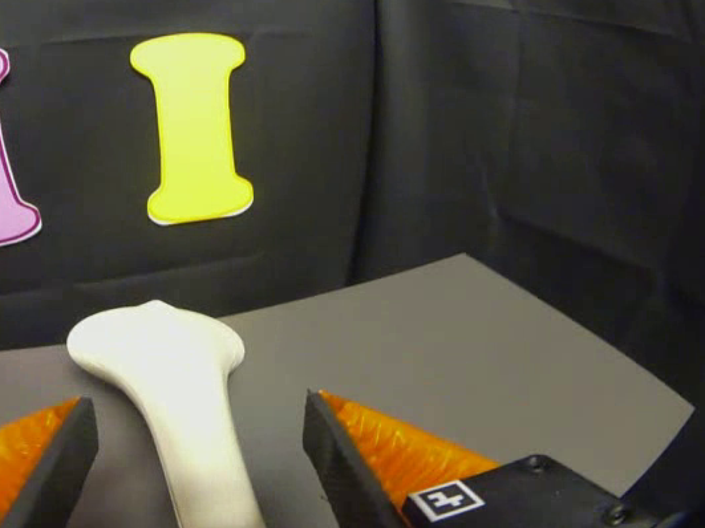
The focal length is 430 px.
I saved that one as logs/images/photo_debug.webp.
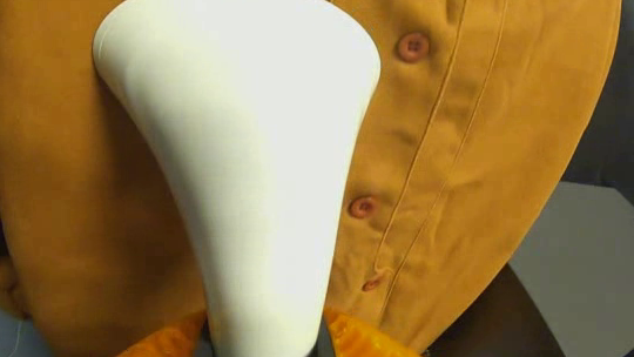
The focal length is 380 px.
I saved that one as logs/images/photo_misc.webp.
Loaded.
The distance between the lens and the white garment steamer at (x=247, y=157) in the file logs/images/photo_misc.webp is 10.2 centimeters.
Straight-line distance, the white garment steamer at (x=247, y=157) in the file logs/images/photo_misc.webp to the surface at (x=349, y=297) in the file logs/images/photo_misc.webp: 18.3 centimeters.
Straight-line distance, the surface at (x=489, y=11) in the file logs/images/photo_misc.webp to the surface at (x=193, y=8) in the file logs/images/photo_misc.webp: 13.9 centimeters.
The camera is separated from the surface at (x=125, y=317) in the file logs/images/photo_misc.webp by 17.4 centimeters.
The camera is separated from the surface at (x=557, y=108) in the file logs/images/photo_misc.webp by 21.3 centimeters.
